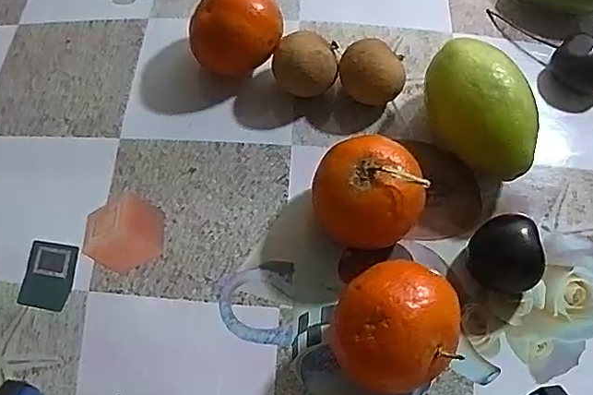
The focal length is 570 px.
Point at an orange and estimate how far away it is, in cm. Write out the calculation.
Pixel: (397, 321)
Edge pixels: (366, 388), (426, 268)
Size in the image = sqrt((426 - 366)^2 + (388 - 268)^2) = 134 px
Physical size: about 3.8 cm
Distance = focal length * physical size / size in the image = 570 * 3.8 / 134 = 16.2 cm
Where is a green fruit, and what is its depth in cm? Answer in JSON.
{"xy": [480, 101], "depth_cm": 17.7}
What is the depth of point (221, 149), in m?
0.210
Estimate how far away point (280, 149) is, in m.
0.209
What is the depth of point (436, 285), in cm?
15.6
